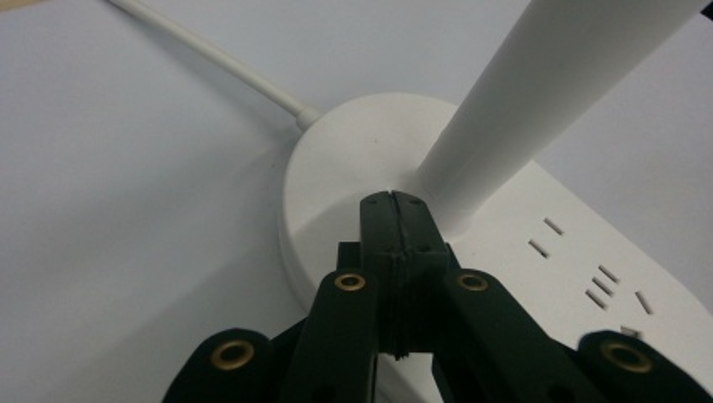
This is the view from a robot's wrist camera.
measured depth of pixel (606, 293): 12cm
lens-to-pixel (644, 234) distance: 18cm
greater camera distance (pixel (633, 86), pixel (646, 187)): pixel (633, 86)
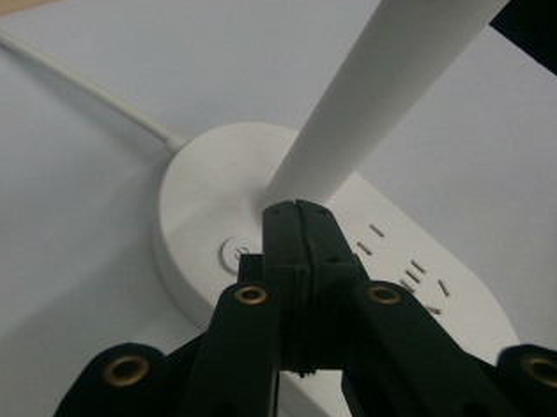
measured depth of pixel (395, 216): 19cm
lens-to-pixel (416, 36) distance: 8cm
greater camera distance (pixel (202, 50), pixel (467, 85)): pixel (467, 85)
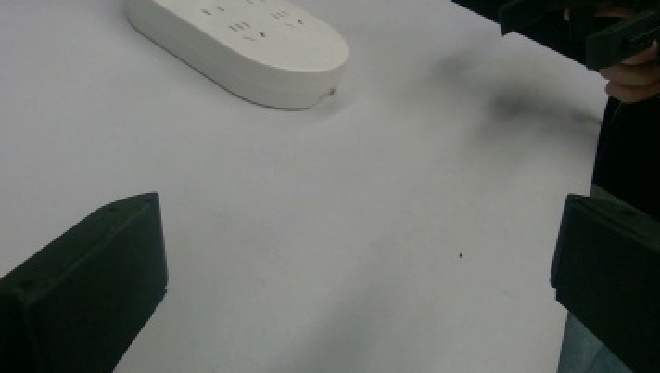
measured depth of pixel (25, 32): 24cm
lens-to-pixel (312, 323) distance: 17cm
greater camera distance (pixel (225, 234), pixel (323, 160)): pixel (323, 160)
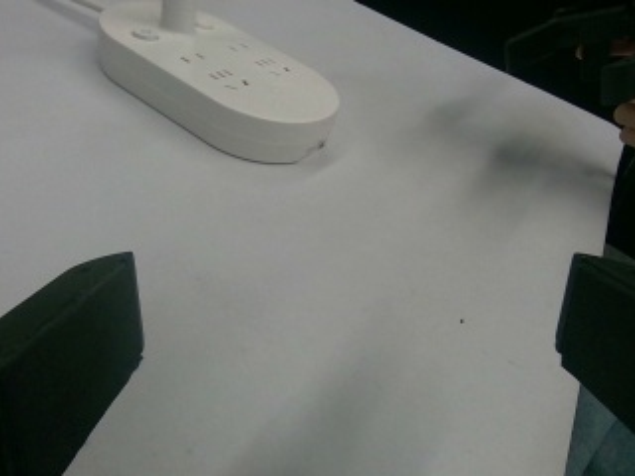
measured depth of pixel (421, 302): 22cm
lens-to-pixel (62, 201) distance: 20cm
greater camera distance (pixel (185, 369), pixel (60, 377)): pixel (185, 369)
